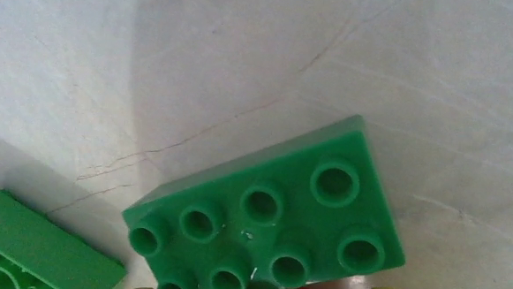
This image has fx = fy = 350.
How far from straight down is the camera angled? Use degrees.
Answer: 21
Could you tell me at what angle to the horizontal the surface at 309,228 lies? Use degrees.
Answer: 1
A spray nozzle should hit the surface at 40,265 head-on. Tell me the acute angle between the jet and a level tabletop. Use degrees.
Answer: 0
